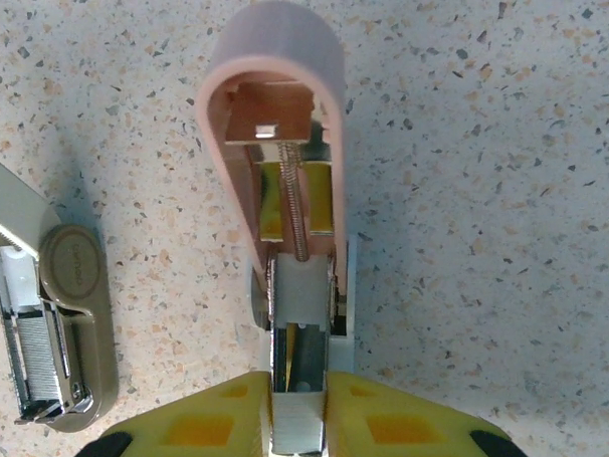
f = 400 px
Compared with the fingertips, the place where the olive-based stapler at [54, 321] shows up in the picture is higher.
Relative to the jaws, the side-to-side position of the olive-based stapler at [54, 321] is 71 mm left.
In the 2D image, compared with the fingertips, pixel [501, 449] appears lower.
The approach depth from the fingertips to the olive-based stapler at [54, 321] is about 24 mm.
